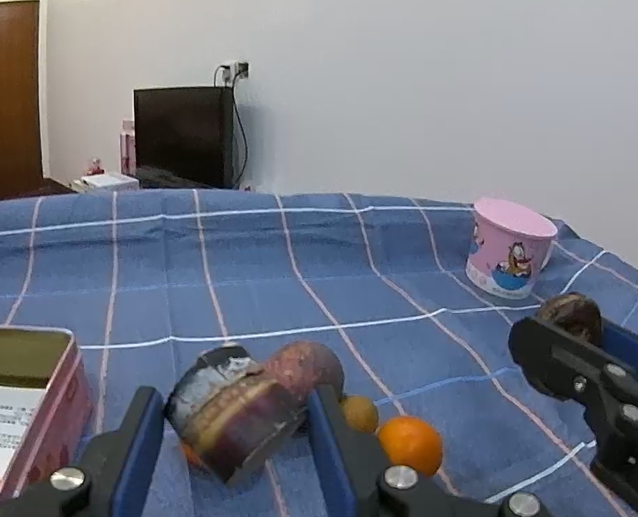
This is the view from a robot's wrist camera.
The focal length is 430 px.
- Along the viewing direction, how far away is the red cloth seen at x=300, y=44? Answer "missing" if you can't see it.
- missing
- Locate a dark fruit with one point. Answer "missing" if you can't see it.
- x=236, y=420
- Estimate the camera's range to the point at x=103, y=133.
- 104.6 inches.
- Where along the depth axis is the point at x=529, y=497, counting from the camera?
- 2.7 inches.
- The cloth seen at x=177, y=274: less than 30 inches from camera? Answer "missing" if you can't see it.
- Yes.
